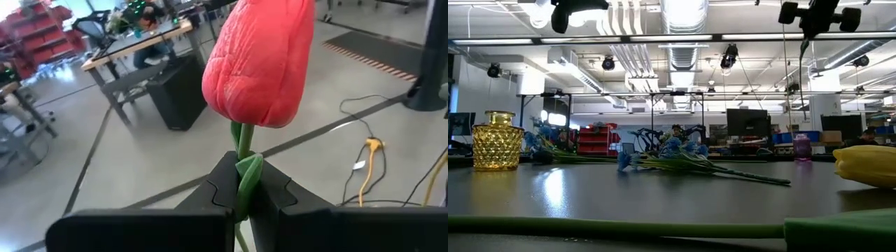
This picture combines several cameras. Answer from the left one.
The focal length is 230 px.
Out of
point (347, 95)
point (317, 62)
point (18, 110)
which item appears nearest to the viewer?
point (347, 95)

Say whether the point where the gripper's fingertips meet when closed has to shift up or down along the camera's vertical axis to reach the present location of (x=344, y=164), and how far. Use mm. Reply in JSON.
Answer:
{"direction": "down", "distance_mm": 246}

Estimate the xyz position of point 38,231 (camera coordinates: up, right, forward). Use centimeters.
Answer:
(-88.5, -150.3, 184.0)

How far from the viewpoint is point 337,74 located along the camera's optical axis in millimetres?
2349

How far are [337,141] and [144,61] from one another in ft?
7.44

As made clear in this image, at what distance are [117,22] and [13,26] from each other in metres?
4.55

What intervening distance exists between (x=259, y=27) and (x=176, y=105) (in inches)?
85.00

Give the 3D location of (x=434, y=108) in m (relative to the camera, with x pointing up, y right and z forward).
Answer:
(0.111, 1.507, 1.598)

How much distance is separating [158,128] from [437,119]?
7.919ft

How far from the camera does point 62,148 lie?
2.88 meters

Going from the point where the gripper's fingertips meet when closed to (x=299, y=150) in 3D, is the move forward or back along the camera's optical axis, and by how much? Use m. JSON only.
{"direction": "forward", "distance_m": 1.596}

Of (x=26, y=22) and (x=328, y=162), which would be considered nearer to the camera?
(x=328, y=162)

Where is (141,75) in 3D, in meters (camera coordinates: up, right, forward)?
(0.528, -0.880, 2.468)

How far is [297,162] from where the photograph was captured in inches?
63.55

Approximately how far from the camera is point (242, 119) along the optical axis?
0.260 ft

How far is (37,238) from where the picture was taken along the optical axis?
178.9 centimetres

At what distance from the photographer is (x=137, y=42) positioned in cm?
231.5

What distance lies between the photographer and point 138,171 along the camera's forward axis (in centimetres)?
206.7

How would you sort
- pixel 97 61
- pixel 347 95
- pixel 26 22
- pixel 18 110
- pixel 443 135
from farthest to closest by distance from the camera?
pixel 26 22 > pixel 18 110 > pixel 97 61 > pixel 347 95 > pixel 443 135

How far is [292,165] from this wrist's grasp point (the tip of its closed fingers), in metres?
1.60

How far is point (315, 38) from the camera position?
10.554ft

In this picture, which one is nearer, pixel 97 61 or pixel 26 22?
pixel 97 61

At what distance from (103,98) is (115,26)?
1761 millimetres

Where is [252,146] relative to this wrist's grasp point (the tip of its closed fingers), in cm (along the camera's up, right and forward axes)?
(-16.4, 24.0, 178.1)

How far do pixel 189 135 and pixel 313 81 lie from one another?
55.15 inches

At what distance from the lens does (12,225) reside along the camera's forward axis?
2011 mm

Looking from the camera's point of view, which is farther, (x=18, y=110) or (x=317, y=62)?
(x=18, y=110)
